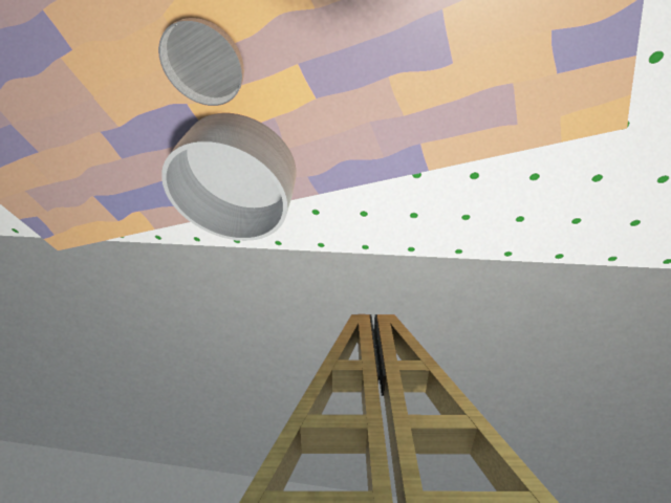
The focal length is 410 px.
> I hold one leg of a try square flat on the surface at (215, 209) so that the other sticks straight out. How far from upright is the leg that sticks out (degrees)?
87 degrees.
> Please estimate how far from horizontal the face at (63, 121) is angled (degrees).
0 degrees.
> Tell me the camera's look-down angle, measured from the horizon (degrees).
41 degrees.
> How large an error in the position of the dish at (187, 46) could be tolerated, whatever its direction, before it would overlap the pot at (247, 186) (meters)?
0.01 meters.
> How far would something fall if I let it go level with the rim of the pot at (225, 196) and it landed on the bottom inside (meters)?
0.04 meters.
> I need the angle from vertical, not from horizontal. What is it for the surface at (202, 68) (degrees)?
90 degrees.
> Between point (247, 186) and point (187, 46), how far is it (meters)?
0.12 meters.
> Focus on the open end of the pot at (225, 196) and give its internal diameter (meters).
0.09 meters.
